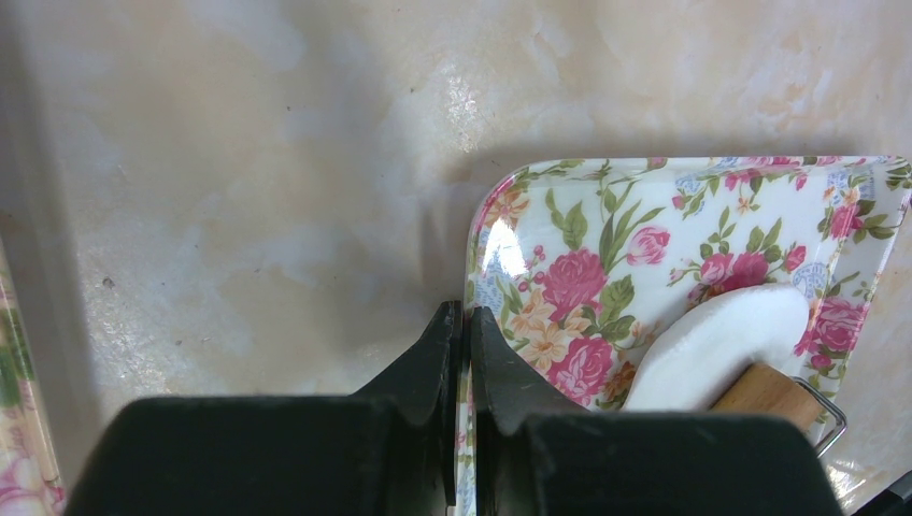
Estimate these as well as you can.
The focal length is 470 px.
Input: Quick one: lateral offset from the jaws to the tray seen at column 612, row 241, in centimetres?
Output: 5.3 cm to the right
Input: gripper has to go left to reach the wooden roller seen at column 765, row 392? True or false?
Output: False
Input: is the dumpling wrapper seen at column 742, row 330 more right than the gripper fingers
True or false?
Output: True
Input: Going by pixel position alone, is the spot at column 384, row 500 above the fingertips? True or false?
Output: False
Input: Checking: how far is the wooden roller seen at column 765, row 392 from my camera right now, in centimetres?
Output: About 20.0 cm
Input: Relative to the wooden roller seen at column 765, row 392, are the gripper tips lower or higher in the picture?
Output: Higher
